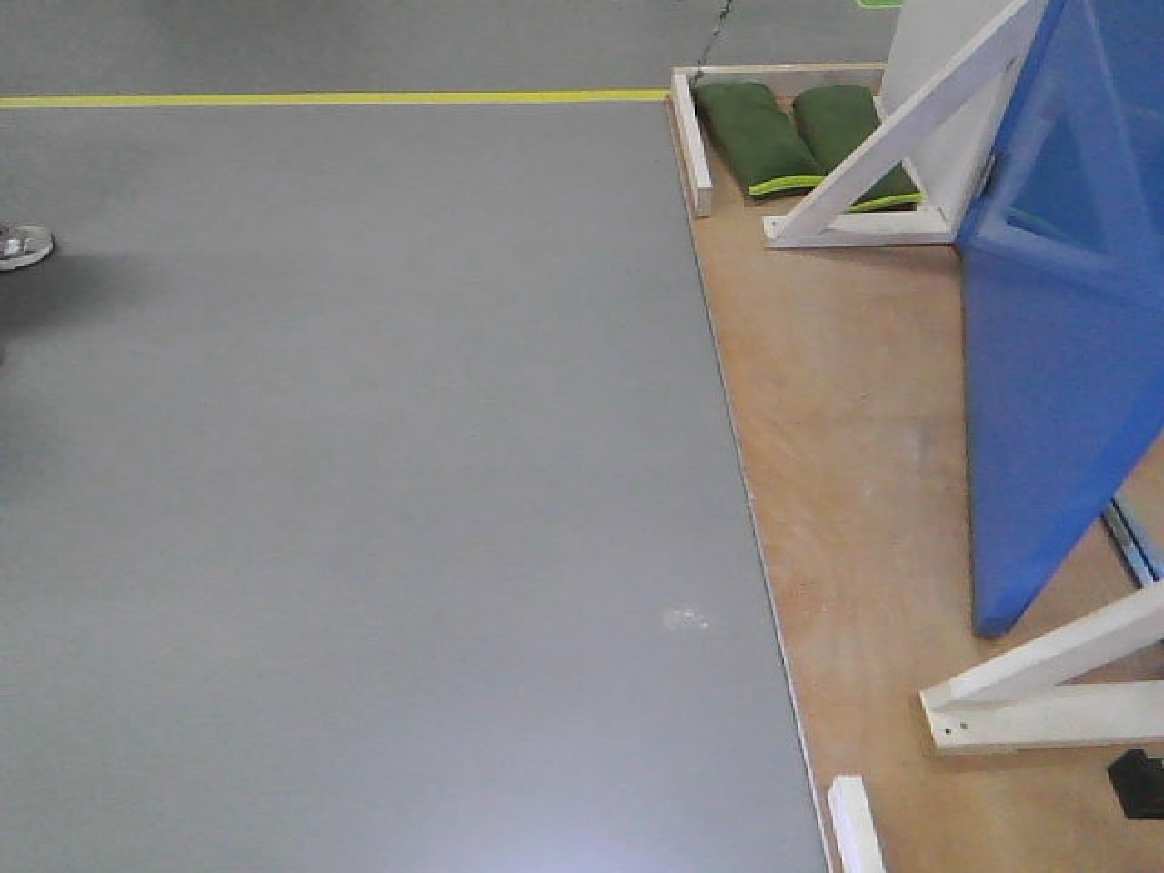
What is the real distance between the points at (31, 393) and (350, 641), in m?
0.90
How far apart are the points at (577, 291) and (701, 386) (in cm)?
37.9
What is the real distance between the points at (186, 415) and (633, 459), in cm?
87.7
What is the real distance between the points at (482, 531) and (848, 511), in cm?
63.1
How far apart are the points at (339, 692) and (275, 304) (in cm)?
94.1
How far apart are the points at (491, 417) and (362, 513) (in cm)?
30.9
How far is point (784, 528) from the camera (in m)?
1.52
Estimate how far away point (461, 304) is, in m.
1.91
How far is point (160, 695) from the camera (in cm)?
136.4
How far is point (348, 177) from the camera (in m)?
2.29
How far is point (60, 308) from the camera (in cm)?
193.4
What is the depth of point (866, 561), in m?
1.49
